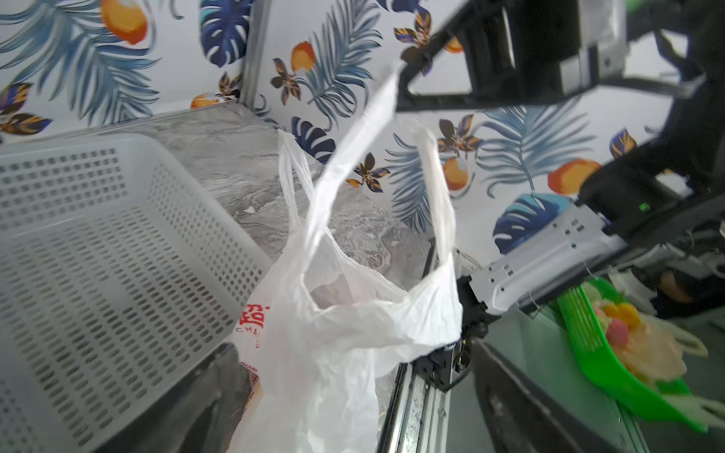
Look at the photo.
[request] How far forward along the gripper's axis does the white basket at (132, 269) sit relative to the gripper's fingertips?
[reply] 0.227 metres
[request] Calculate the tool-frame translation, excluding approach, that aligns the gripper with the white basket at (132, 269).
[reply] left by 0.320 metres; down by 0.141 metres
